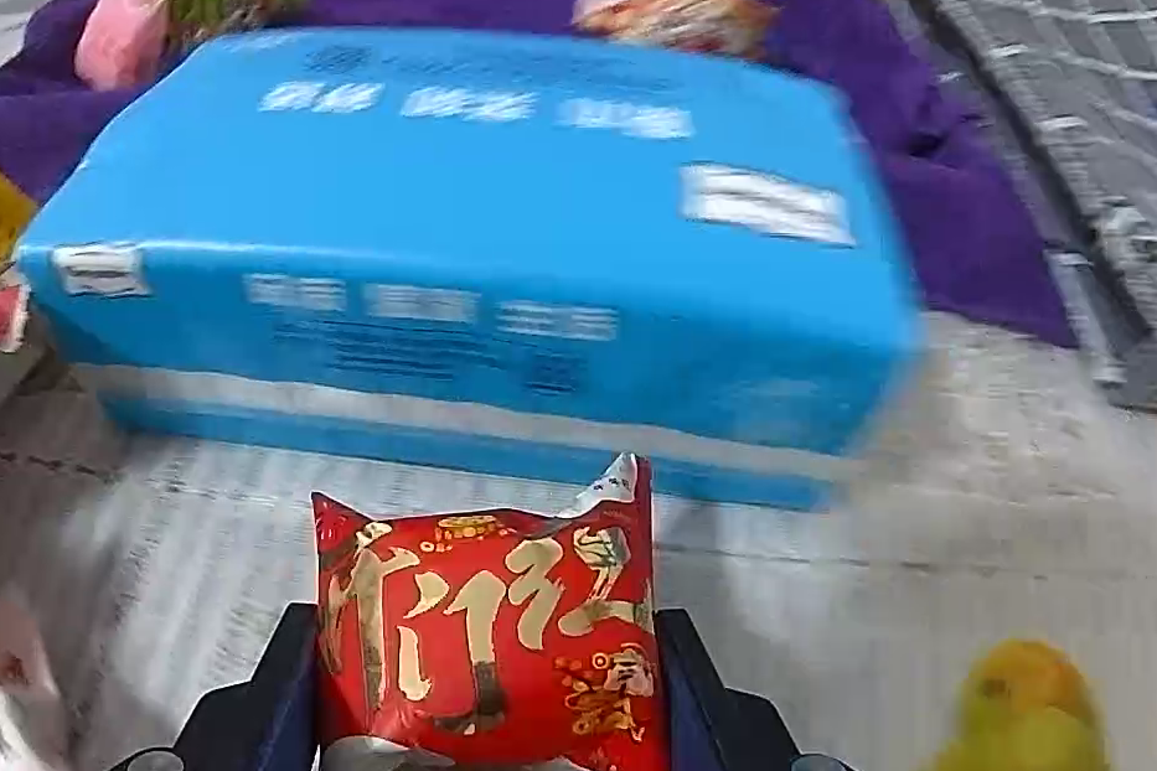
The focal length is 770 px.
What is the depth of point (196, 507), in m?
0.147
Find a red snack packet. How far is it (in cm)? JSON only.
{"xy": [475, 636], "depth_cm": 9.6}
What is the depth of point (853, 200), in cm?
11.8
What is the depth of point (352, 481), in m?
0.151
